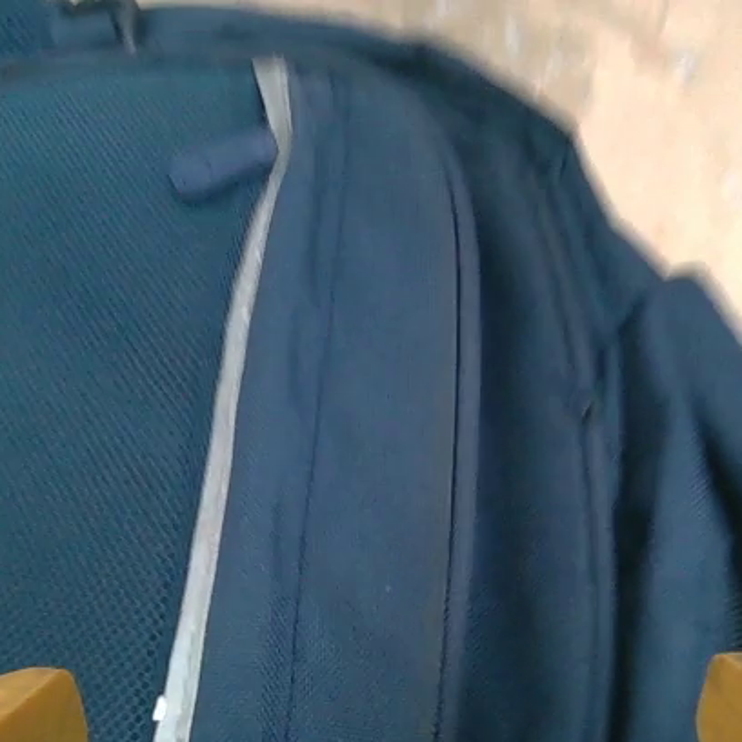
> The bag near <259, 391> must be brought in line with the gripper. Does it move left or right in the image?
Right.
> Going by the photo, to move the navy fabric near <517, 499> to where the bag near <259, 391> is, would you go right or left?
Left.
> Considering only up and down in the image, which one takes the gripper toward the bag near <259, 391>?
Up.
